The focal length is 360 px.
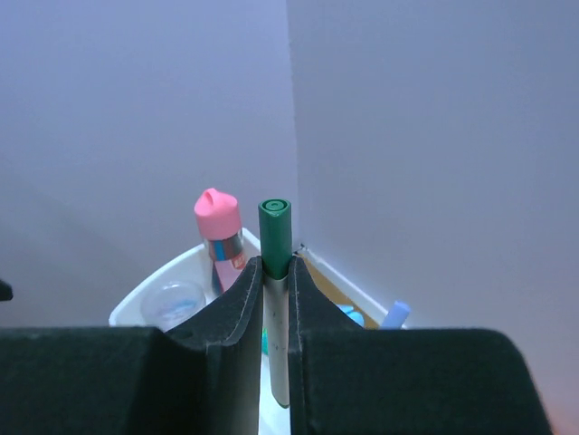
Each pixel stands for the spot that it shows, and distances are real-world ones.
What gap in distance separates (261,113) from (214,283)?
366mm

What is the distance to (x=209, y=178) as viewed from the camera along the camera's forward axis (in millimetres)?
635

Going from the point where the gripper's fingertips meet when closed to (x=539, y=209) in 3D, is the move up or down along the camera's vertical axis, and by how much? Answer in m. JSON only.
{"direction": "up", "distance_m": 0.030}

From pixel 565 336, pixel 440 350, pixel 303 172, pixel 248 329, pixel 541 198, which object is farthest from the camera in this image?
pixel 303 172

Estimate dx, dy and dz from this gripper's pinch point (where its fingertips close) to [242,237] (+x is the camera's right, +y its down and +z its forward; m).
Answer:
(-0.045, -0.001, 0.218)

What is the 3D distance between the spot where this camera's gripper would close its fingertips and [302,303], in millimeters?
56

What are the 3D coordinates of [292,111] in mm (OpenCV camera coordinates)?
(1, -205, 673)

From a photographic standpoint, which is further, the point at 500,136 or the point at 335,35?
the point at 335,35

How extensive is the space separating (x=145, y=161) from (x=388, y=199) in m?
0.387

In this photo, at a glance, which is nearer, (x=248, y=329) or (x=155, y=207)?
(x=248, y=329)

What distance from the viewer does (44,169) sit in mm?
486

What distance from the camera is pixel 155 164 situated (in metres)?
0.569

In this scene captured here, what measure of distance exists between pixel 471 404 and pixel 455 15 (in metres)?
0.443

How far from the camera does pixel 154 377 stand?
3.6cm

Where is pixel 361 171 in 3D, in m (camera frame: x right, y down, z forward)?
(0.114, -0.078, 0.582)

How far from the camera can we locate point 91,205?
0.541 m

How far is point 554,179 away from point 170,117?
50.6 cm

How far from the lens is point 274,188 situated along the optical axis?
0.731 m

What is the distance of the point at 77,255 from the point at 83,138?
19.0 centimetres

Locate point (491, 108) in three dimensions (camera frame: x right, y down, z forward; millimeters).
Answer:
(211, -118, 373)

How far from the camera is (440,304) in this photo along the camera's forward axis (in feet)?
1.751

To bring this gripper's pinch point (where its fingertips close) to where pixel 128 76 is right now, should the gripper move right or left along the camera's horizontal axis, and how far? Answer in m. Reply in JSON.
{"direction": "left", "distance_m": 0.223}

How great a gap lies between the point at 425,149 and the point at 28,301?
24.90 inches

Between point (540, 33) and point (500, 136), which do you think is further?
point (500, 136)

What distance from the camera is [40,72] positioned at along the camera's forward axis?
43.8 cm

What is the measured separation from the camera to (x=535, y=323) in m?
0.414

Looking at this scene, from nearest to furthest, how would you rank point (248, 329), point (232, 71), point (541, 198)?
point (248, 329), point (541, 198), point (232, 71)
